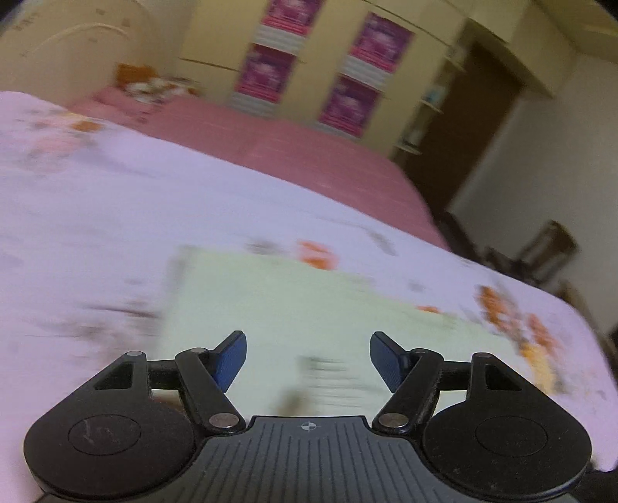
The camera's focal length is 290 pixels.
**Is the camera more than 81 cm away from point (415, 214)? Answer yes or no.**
Yes

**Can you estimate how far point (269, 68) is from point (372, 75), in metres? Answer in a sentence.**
The Euclidean distance from point (372, 75) to point (269, 68) measures 0.83 m.

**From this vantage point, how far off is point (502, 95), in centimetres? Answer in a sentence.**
Seen from the camera, point (502, 95) lies at a depth of 222 cm.

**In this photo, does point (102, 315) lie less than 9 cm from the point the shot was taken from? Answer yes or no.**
No

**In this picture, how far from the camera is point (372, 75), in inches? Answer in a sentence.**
The camera sees point (372, 75) at a depth of 76 in.

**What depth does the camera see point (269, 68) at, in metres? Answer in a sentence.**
The z-distance from the camera to point (269, 68) is 1.89 m.

